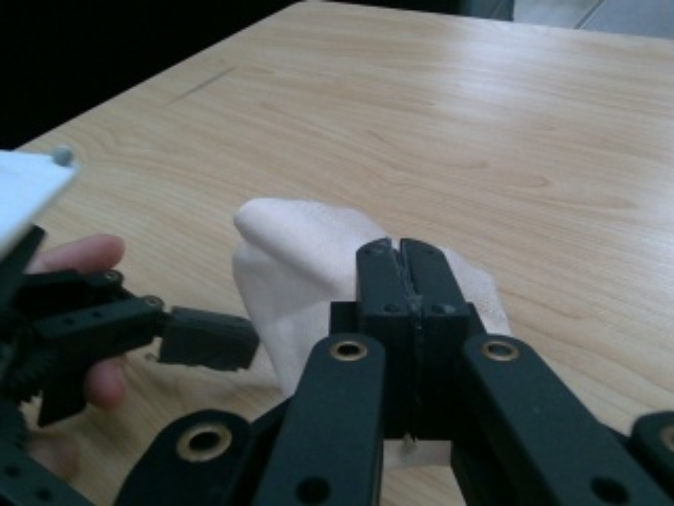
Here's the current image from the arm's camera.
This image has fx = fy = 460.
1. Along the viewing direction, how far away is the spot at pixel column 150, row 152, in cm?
38.3
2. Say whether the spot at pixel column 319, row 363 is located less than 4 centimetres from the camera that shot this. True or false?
false
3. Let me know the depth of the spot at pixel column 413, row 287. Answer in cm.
8.8
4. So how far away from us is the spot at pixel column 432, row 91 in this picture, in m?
0.388
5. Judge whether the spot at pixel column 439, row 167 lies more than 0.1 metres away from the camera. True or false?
true
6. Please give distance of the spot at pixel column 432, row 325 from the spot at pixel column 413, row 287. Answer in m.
0.014
